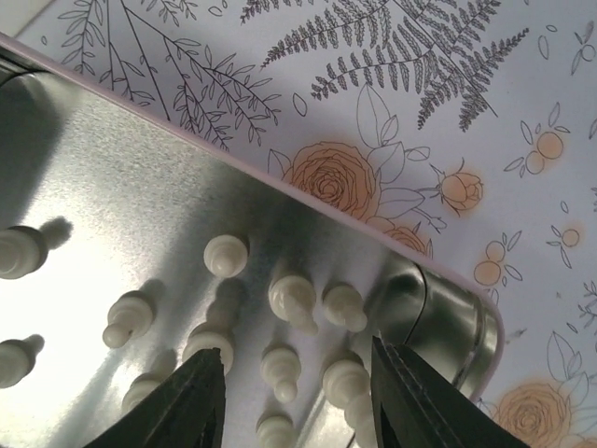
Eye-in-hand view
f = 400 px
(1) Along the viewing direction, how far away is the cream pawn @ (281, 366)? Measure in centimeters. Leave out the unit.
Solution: 15.4
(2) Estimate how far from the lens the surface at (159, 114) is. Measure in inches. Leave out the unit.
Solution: 5.9
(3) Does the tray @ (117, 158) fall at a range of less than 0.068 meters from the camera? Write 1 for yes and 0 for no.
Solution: 0
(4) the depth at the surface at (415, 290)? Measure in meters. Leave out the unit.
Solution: 0.166
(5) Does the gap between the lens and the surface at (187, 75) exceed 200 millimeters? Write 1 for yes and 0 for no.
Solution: 0
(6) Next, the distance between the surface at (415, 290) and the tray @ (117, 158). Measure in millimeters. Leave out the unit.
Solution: 128
